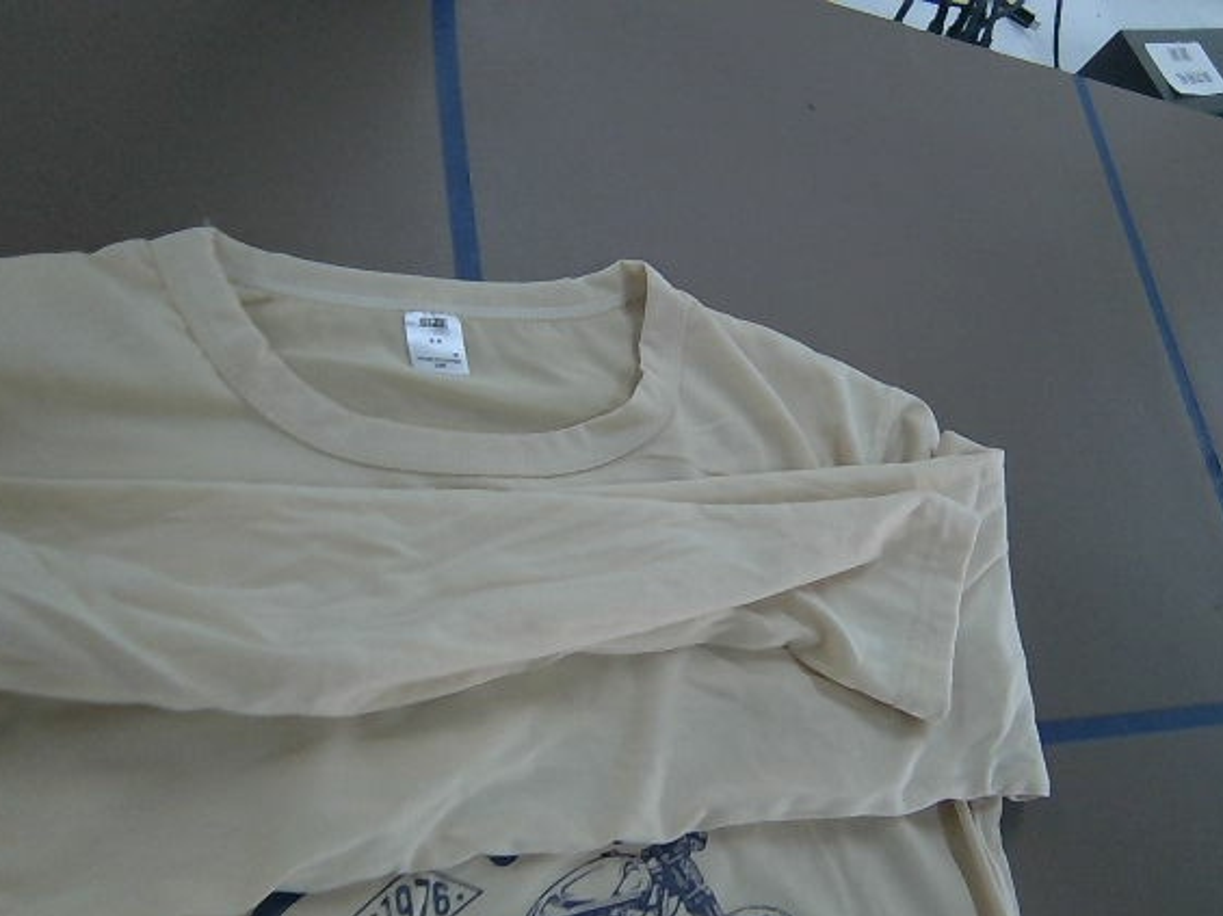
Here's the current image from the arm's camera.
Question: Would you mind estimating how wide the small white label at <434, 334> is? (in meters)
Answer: approximately 0.020 meters

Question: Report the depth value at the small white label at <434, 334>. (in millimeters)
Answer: approximately 365 millimeters

